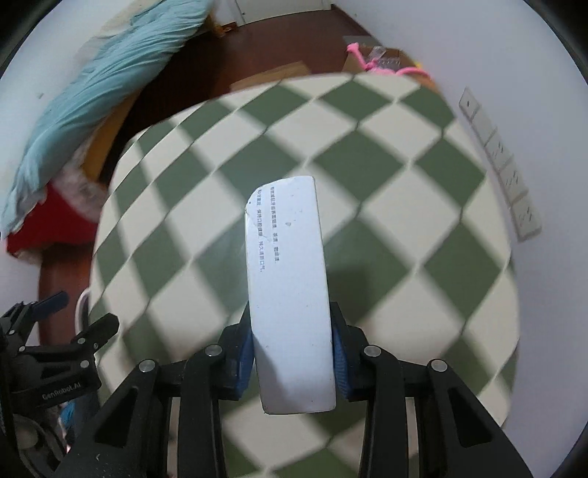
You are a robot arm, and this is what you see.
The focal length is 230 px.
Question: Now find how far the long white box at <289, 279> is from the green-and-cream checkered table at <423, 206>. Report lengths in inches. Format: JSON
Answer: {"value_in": 6.6}

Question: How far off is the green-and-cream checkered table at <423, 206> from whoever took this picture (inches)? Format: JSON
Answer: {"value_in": 7.5}

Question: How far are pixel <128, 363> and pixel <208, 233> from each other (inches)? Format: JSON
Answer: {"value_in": 8.1}

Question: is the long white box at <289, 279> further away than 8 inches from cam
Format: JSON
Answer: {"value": false}

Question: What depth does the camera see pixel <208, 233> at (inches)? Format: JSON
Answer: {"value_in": 8.9}

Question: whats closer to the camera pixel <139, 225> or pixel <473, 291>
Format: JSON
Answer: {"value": "pixel <473, 291>"}

